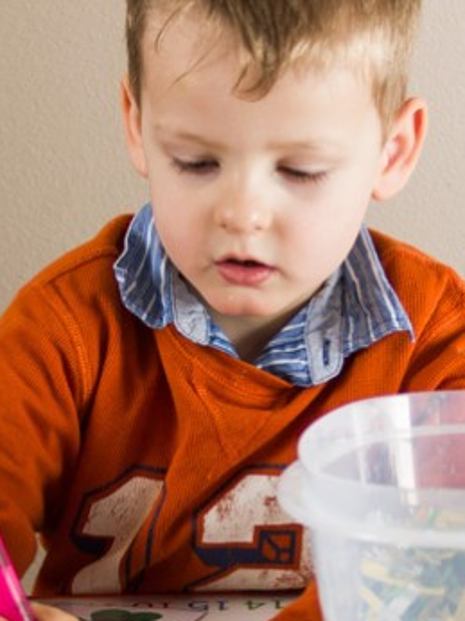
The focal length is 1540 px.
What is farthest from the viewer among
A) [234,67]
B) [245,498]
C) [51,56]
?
[51,56]

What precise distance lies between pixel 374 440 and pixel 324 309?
0.26 metres

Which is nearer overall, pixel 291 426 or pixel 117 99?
pixel 291 426

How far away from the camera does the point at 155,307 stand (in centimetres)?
94

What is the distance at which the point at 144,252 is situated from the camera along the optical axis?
0.96m

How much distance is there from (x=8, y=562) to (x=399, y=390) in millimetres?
355

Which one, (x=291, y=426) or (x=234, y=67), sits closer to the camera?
(x=234, y=67)

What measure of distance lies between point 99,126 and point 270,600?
0.44 meters

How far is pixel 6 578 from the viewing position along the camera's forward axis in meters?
0.65

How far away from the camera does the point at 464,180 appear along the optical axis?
1226mm

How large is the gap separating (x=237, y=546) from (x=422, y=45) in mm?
458

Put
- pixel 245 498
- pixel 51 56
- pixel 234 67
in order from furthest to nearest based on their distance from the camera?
pixel 51 56 > pixel 245 498 > pixel 234 67

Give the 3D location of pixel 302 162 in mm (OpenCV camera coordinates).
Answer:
(37, -79, 822)

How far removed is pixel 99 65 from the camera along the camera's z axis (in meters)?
1.18

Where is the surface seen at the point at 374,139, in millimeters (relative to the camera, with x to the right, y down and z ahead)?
(81, -98, 878)

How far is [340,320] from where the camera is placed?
3.14 feet

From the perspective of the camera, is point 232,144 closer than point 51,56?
Yes

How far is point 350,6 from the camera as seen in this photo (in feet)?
2.79

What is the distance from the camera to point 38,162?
119 centimetres

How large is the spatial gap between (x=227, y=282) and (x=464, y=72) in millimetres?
431

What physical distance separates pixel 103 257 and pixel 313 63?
22 centimetres

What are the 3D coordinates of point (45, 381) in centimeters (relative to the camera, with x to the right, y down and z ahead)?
(-11, 4, 92)

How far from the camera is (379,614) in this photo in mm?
578
